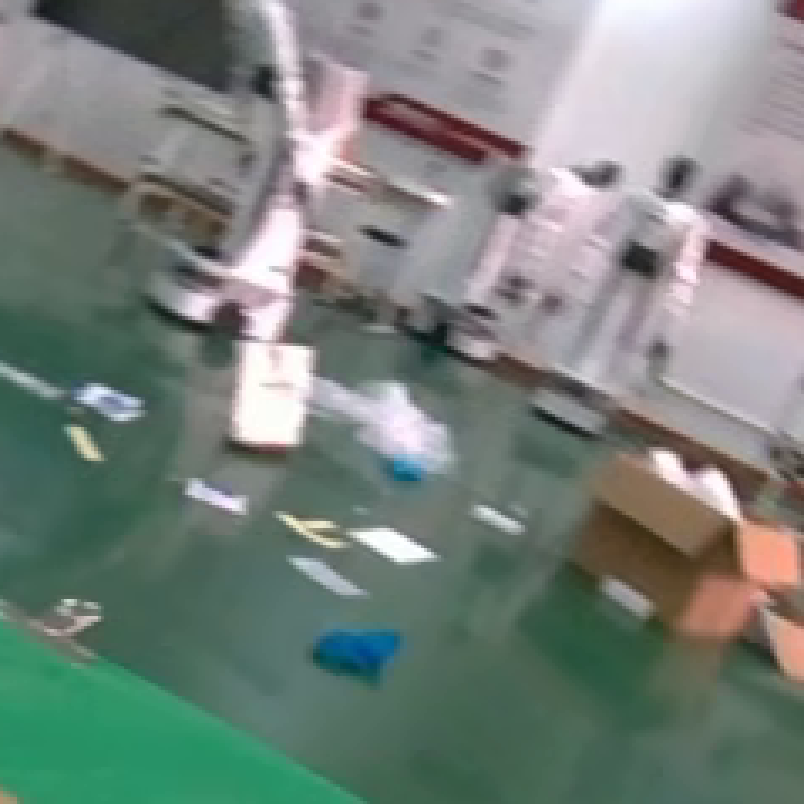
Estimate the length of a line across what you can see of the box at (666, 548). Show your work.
Real size ≈ 59.4 cm
Edge pixels: (594, 512), (762, 598)
Size in pixels = √((762 - 594)² + (598 - 512)²) = 189 px
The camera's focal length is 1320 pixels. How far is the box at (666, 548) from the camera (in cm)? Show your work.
Distance from the camera = focal length × real size / size in pixels = 1320 × 59.4 / 189 = 414.9 cm
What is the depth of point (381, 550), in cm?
391.4
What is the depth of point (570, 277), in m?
5.900
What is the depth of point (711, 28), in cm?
550.3
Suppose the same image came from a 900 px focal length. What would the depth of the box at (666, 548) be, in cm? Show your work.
Distance from the camera = focal length × real size / size in pixels = 900 × 59.4 / 189 = 282.9 cm
